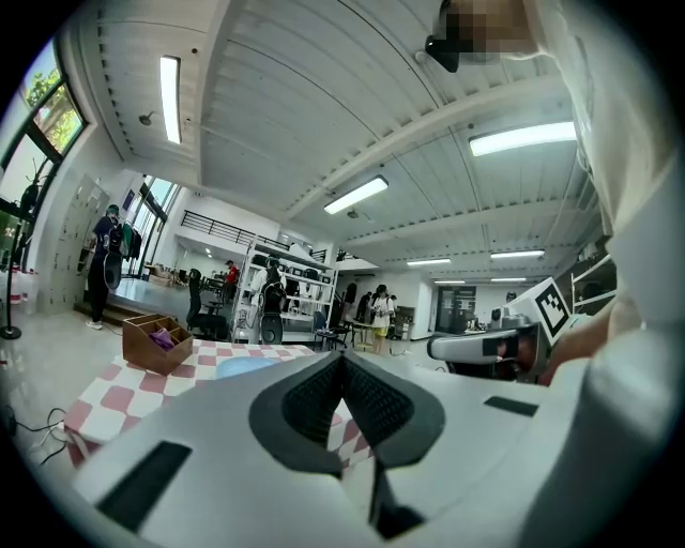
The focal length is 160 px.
Along the camera's viewing axis, pixel (x=391, y=289) is five hundred seventy-five centimetres out.
Between pixel (x=429, y=184) and pixel (x=468, y=262), the more distant from the lens is pixel (x=468, y=262).
Looking through the camera, pixel (x=374, y=274) is about five hundred ninety-nine centimetres away.
The z-distance from the camera to pixel (x=273, y=271) is two hundred seven centimetres.
